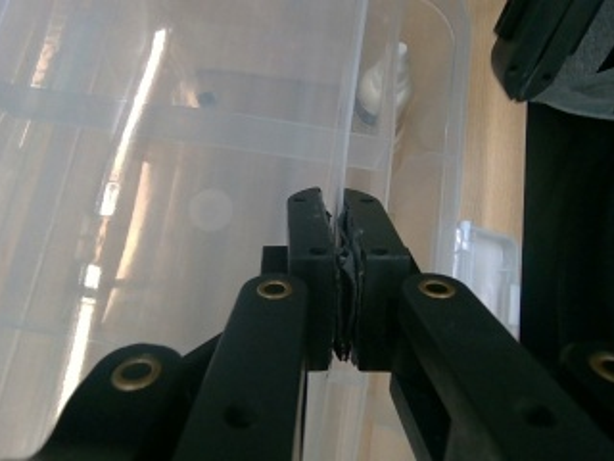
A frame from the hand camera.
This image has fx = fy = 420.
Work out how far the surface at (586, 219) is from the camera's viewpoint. Approximately 301 millimetres.
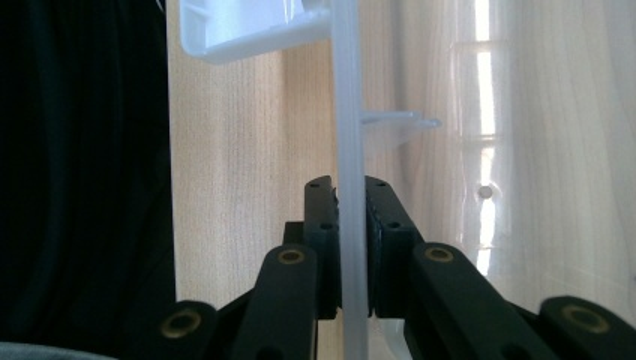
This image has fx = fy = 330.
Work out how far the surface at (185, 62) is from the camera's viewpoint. Approximately 167 millimetres.
